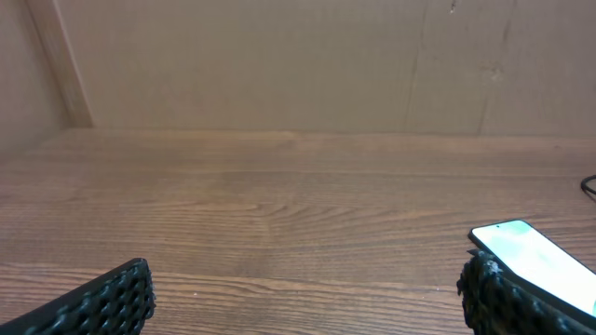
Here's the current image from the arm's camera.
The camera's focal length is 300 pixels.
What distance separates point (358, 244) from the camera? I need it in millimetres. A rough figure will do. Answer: 342 millimeters.
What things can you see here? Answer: Wood-grain surface, tan panel, flat pale object, dark cord-like piece, black gripper fingers
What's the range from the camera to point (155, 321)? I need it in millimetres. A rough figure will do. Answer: 263 millimeters.
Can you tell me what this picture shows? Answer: A mostly bare brown wood-grain surface with a plain tan panel behind it, a flat pale object with a dark edge on the right, and two black gripper fingers at the bottom corners.
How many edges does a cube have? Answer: A cube has twelve edges.
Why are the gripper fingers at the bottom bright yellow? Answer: They aren't yellow; the gripper fingers are black.
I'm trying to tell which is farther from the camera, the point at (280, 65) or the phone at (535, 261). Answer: The point at (280, 65).
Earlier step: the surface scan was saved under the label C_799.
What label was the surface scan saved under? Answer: The surface scan was saved under the label C_799.
